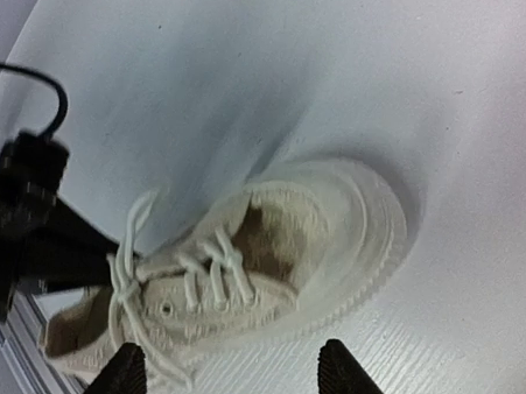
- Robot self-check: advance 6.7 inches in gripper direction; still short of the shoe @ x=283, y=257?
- Nope.
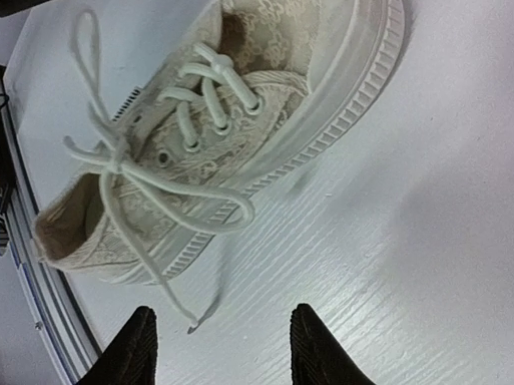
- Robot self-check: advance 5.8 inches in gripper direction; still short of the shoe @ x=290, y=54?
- Nope.
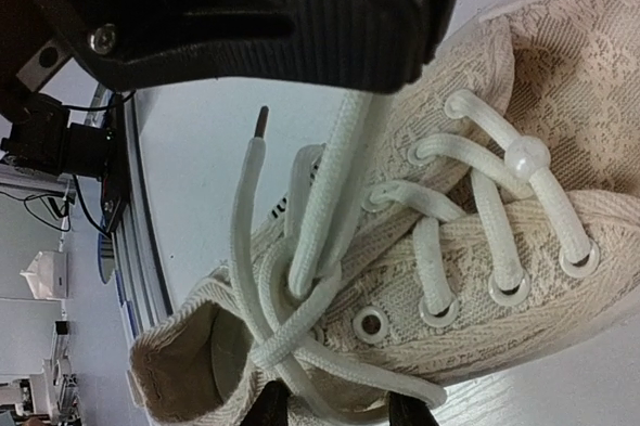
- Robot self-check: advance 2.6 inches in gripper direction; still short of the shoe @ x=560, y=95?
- Nope.
